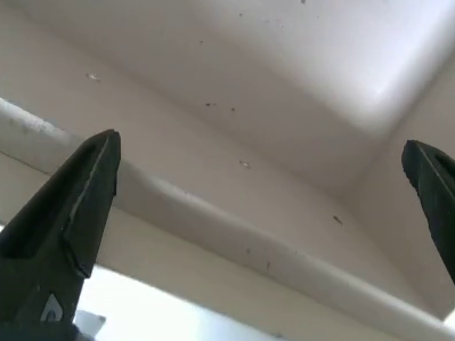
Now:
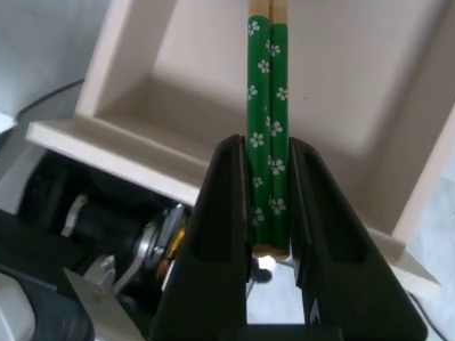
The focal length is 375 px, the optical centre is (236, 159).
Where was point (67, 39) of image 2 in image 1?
out of view
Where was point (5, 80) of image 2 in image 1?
out of view
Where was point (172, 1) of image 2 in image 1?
out of view
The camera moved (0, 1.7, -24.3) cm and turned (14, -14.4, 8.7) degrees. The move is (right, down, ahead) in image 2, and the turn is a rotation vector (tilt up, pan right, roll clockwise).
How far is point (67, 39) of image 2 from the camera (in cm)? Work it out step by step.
In image 1: out of view, so can't triangulate
Depth: about 89.1 cm
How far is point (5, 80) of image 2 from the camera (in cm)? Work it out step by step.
In image 1: out of view, so can't triangulate
Depth: about 92.7 cm
